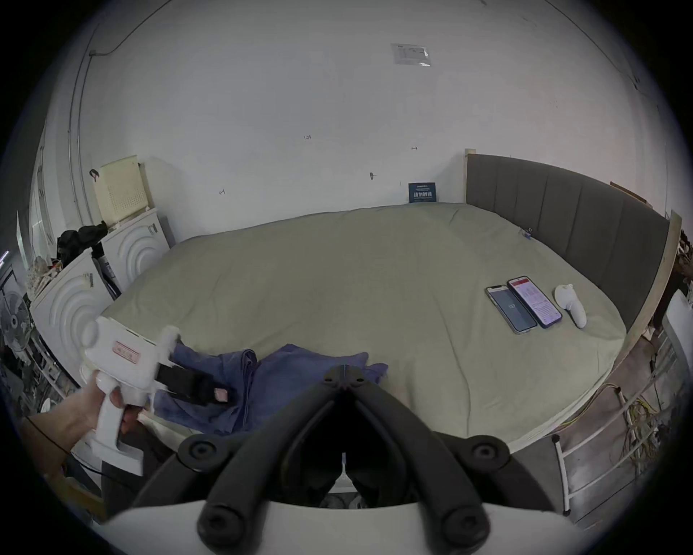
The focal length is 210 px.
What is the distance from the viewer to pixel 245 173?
1086 mm

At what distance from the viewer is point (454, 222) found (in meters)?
0.773

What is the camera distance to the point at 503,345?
292 millimetres

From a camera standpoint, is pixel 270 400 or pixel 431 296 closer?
pixel 270 400

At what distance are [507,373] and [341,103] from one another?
133.4cm

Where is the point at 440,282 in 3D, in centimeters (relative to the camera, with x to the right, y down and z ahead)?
(23.1, 1.2, 47.2)

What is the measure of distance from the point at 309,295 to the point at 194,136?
1414 millimetres

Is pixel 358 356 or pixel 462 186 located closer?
pixel 358 356

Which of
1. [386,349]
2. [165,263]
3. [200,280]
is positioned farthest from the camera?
[165,263]

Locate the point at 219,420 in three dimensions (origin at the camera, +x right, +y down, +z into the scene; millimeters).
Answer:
(-188, 210, 216)

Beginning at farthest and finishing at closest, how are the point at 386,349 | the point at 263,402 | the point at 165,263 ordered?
1. the point at 165,263
2. the point at 386,349
3. the point at 263,402

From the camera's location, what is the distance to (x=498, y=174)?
0.695 meters

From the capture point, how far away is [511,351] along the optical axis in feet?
0.912

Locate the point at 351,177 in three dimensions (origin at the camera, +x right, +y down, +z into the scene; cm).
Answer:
(3.0, -59.6, 112.2)

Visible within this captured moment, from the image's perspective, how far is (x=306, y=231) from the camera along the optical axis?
91.0 cm

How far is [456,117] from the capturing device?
0.877 meters

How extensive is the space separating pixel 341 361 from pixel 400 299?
212 millimetres

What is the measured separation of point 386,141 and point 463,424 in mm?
1272

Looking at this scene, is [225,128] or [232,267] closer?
[232,267]

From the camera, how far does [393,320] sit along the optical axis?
1.299ft

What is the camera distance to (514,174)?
1.936ft

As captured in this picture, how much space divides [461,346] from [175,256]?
55.79 inches

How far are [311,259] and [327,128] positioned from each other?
846 mm
